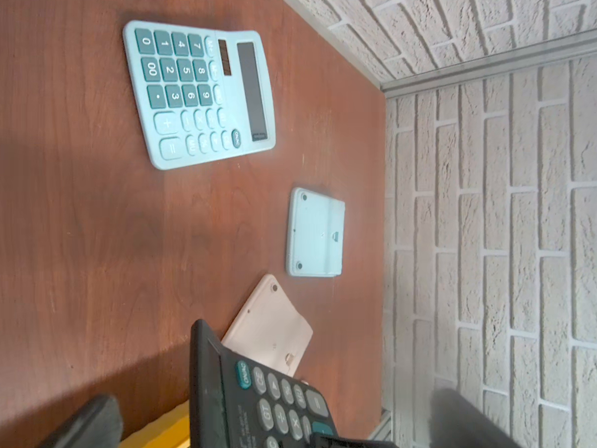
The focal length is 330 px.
* **point (438, 281) range from camera (centimeters):** 77.1
* **d_depth(point (459, 125), point (350, 138)) (centimeters):** 10.7
* **point (524, 323) distance to camera (centimeters):** 68.3
* **farther of point (486, 176) and point (196, 445):** point (486, 176)
* **depth to point (424, 433) (centimeters):** 78.1
